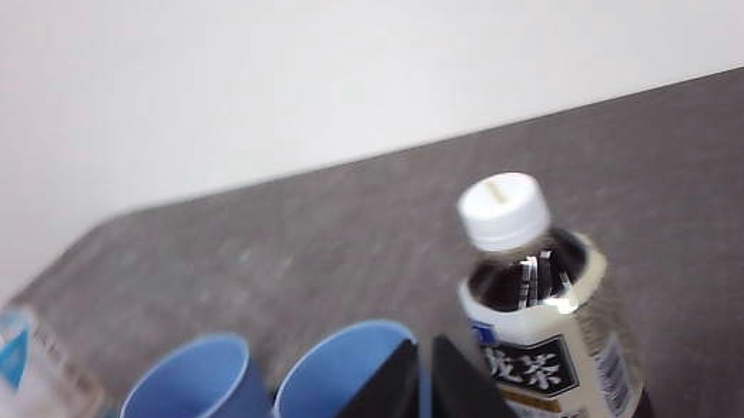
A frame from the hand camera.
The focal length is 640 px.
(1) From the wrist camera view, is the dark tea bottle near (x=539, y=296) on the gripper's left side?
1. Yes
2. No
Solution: 2.
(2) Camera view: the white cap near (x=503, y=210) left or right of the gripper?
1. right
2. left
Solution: 1.
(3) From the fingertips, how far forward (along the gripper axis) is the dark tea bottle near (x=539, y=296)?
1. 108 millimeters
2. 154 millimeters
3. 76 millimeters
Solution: 1.
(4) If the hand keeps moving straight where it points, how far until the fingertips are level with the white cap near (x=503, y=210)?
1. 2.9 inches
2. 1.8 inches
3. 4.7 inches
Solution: 3.
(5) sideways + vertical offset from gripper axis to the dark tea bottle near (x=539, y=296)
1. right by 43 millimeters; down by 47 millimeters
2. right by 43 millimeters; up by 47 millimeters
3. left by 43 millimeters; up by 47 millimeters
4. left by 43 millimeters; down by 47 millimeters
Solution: 1.
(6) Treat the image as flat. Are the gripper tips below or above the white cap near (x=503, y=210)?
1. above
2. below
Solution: 2.
